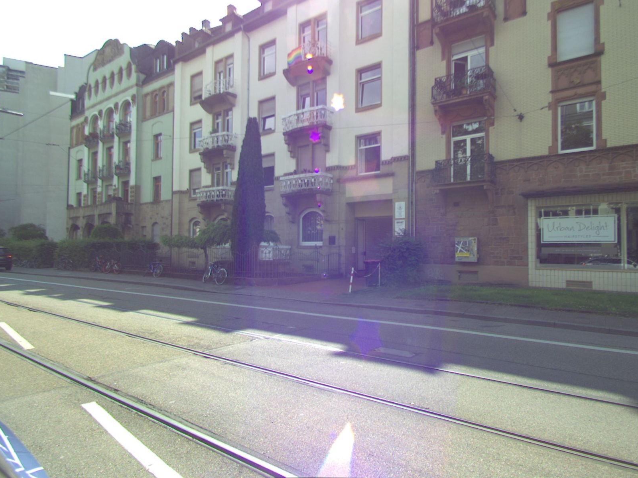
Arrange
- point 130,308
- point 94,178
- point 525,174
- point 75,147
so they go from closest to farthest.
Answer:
1. point 130,308
2. point 525,174
3. point 94,178
4. point 75,147

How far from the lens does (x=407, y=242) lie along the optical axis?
1689cm

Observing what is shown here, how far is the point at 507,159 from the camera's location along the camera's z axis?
16350mm

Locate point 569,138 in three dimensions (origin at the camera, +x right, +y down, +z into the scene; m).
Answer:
(12.50, -4.86, 19.89)

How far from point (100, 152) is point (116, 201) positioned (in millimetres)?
8352

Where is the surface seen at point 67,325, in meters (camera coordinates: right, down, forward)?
(-5.03, 1.67, 7.94)

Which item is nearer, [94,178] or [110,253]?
[110,253]

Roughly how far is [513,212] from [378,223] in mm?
8680

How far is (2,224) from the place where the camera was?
61.2m

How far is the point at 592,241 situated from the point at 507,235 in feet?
9.46

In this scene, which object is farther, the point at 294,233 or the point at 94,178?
the point at 94,178

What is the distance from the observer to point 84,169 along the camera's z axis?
39575mm

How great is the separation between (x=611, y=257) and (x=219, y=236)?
57.0 feet

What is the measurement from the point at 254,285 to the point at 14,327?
9523 millimetres

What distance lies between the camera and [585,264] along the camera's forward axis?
14.6 meters

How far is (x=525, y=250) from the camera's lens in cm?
1582

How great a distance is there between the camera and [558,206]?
15.7 m

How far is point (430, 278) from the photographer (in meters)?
18.1

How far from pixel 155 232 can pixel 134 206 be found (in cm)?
315

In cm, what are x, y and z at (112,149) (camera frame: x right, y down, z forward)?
(-1923, -813, 3690)

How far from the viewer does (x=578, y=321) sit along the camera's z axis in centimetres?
906

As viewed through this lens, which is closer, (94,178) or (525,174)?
(525,174)

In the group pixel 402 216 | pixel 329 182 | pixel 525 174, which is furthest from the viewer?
pixel 329 182
